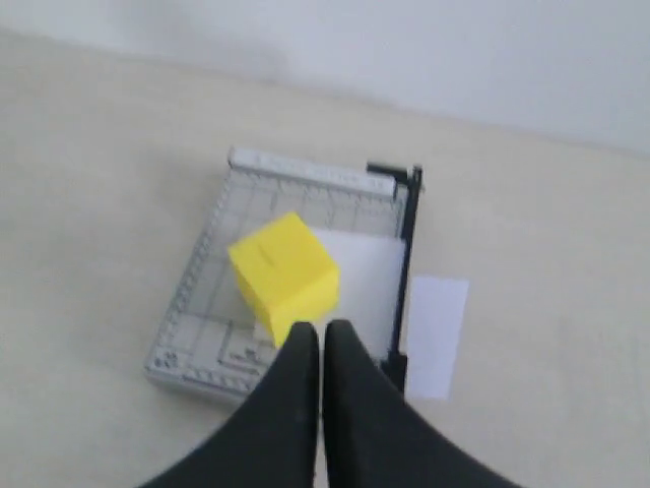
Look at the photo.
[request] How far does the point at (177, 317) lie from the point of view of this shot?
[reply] 41.2 cm
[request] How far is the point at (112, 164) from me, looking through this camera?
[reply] 55.9 cm
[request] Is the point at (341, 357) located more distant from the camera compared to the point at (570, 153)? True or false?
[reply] False
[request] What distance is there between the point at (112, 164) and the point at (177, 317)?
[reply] 23.5 cm
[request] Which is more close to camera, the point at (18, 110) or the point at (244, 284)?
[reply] The point at (244, 284)
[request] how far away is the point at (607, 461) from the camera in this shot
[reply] 38.5 cm
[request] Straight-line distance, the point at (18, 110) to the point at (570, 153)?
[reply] 64.8 cm
